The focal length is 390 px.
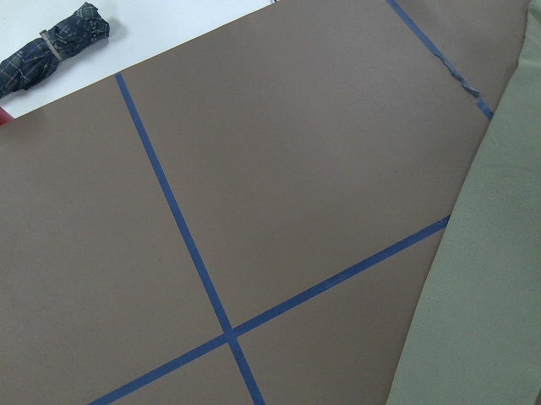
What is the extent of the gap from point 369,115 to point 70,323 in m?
0.434

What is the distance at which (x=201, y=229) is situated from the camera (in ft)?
1.531

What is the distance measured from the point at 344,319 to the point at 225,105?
1.017 feet

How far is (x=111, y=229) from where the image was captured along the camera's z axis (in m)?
0.476

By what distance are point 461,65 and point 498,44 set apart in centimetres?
6.2

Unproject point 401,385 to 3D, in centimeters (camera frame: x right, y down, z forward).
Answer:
(12.9, 18.0, 39.0)

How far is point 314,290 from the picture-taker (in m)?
0.431

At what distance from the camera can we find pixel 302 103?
51.8 cm

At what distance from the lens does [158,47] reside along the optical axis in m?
0.701

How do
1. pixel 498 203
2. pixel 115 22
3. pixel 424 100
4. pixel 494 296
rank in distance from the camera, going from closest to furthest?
pixel 494 296 < pixel 498 203 < pixel 424 100 < pixel 115 22

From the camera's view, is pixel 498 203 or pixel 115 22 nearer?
pixel 498 203

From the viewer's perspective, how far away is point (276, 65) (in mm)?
544

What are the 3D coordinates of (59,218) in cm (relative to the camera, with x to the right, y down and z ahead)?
(-26.2, 1.8, 48.6)

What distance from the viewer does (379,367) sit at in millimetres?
398

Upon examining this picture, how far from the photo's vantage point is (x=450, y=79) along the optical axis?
0.513 meters

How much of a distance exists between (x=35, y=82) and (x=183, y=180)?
1.340 feet

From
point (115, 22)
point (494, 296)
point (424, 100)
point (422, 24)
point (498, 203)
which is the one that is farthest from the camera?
point (115, 22)

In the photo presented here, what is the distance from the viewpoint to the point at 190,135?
0.514 meters

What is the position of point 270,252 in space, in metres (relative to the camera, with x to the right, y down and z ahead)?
(-0.001, 0.055, 0.450)

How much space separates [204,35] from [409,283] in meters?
0.441

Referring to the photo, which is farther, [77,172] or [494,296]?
[77,172]

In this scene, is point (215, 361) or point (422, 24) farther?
point (422, 24)

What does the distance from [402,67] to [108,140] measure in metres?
0.404
